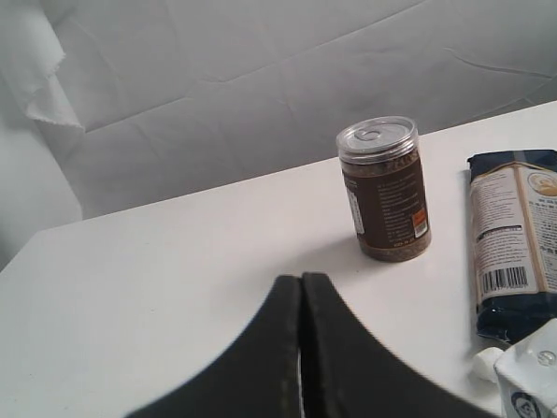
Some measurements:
- Where in the image do you see the can, and how far from the camera (in mm)?
- (385,187), 379 mm
